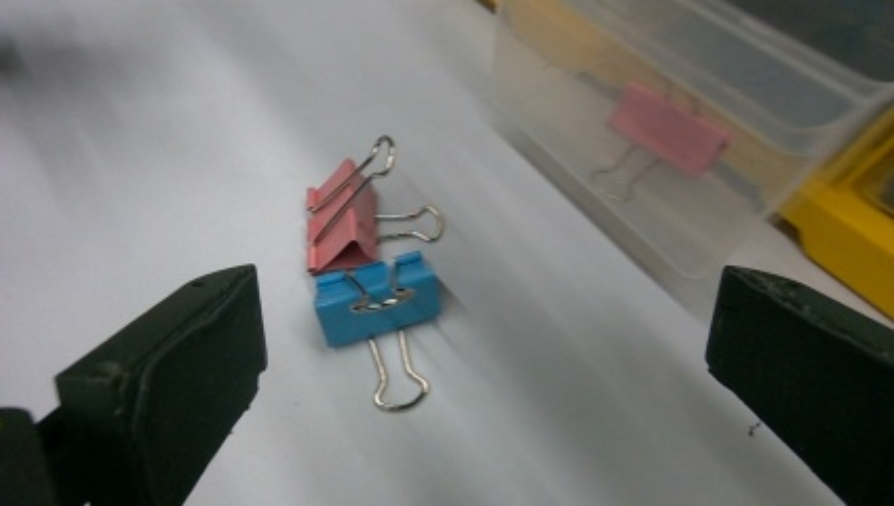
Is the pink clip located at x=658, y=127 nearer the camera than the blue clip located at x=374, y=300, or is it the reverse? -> pink clip
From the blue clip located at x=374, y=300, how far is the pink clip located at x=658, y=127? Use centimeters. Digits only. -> 10.3
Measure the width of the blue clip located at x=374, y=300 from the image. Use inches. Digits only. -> 1.0
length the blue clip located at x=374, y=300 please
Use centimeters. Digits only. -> 4.0
